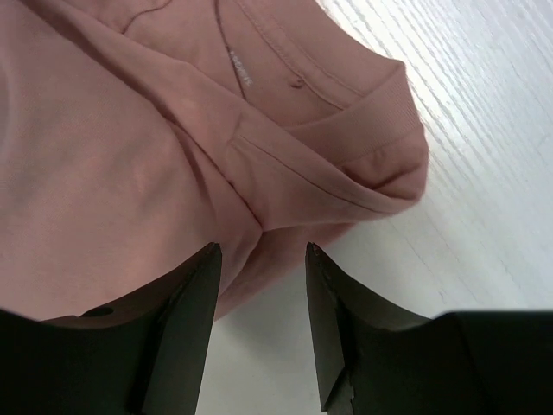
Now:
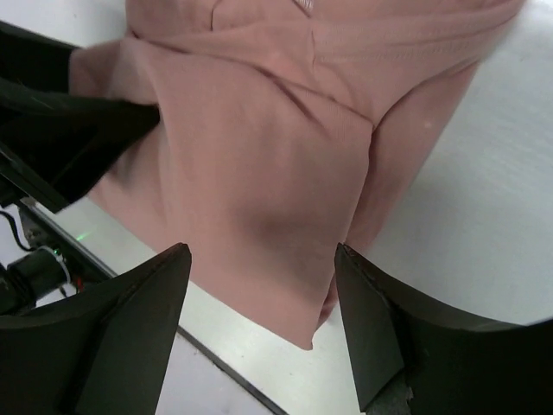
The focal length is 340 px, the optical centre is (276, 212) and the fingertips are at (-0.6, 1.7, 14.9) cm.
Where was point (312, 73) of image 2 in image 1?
[223, 150]
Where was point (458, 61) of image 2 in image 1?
[341, 220]
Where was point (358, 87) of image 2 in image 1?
[261, 191]
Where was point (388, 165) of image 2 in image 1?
[259, 269]
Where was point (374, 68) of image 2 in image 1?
[283, 185]
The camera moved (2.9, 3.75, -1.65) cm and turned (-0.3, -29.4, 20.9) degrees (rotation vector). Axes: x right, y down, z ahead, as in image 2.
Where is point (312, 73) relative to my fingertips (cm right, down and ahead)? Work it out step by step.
Same point in image 1: (223, 150)
Lens distortion: small
Corrected for the turn = (223, 150) rotated by (0.3, 29.4, -20.9) degrees = (379, 137)
Shift in x = 379 - 312 = 67 px
Pixels from centre = 379 - 276 = 103 px
Depth = (focal length · move right - pixels from centre · move ahead) / shift = (340 · 2.9 - 103 · (-1.65)) / 67 = (986 - (-169.95)) / 67 = 1155.95 / 67 = 17.3 cm
Right of the camera = (x - centre x) · depth / focal length = (312 - 276) · 17.3 / 340 = 1.8 cm
Down from the camera = (y - centre y) · depth / focal length = (73 - 212) · 17.3 / 340 = -7.1 cm
Offset = (right, down, depth) - fingertips = (1.8, -7.1, 17.3) - (-0.6, 1.7, 14.9) = (2.4, -8.8, 2.4) cm
Between the fingers? no
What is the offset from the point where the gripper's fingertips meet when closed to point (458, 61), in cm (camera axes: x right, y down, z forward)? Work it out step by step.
Same point in image 1: (341, 220)
Lens distortion: small
Corrected for the turn = (341, 220) rotated by (0.3, 29.4, -20.9) degrees = (556, 152)
Shift in x = 556 - 458 = 98 px
Pixels from centre = 556 - 276 = 280 px
Depth = (focal length · move right - pixels from centre · move ahead) / shift = (340 · 2.9 - 280 · (-1.65)) / 98 = (986 - (-462)) / 98 = 1448 / 98 = 14.8 cm
Right of the camera = (x - centre x) · depth / focal length = (458 - 276) · 14.8 / 340 = 7.9 cm
Down from the camera = (y - centre y) · depth / focal length = (61 - 212) · 14.8 / 340 = -6.6 cm
Offset = (right, down, depth) - fingertips = (7.9, -6.6, 14.8) - (-0.6, 1.7, 14.9) = (8.5, -8.3, -0.1) cm
Between the fingers? no
